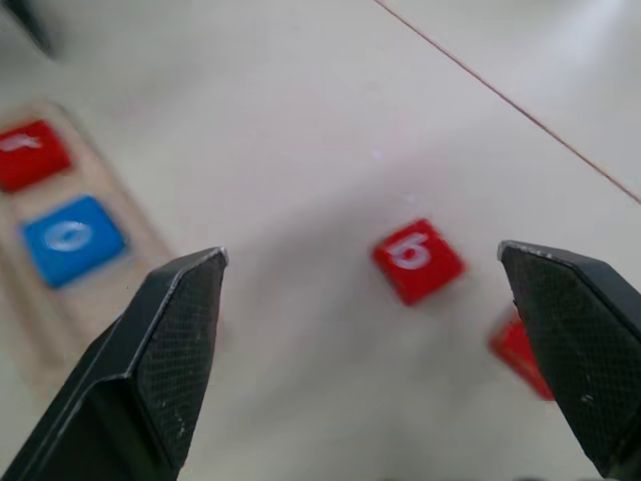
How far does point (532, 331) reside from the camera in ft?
0.29

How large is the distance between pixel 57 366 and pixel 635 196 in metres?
0.28

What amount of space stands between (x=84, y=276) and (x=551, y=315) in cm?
16.3

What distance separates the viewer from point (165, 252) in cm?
17.2

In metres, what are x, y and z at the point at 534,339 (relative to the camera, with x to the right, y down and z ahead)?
(0.050, 0.022, 0.089)

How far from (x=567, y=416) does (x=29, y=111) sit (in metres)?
0.27

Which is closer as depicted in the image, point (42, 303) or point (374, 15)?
point (42, 303)

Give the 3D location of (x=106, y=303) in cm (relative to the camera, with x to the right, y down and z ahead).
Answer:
(-8.2, 2.5, 15.5)

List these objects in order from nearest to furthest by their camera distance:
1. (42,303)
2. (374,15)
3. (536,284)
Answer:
(536,284) → (42,303) → (374,15)

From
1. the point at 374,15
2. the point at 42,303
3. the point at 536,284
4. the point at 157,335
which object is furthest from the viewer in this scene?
the point at 374,15

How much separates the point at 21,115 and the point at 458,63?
260mm

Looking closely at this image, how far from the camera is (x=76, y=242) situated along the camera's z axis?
16.0 cm

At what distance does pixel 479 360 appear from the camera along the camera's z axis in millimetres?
151

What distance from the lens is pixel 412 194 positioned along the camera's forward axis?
0.657 ft

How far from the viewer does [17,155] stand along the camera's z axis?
0.18 m

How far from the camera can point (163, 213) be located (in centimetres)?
18.4

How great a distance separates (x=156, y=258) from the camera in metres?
0.17

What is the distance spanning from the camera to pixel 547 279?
0.269 feet

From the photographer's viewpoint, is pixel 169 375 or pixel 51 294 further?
pixel 51 294

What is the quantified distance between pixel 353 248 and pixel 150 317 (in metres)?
0.12

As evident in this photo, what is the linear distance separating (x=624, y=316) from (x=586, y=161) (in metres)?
0.19

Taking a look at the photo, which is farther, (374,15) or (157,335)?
(374,15)

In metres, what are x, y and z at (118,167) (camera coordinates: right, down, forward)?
(-0.098, -0.036, 0.197)
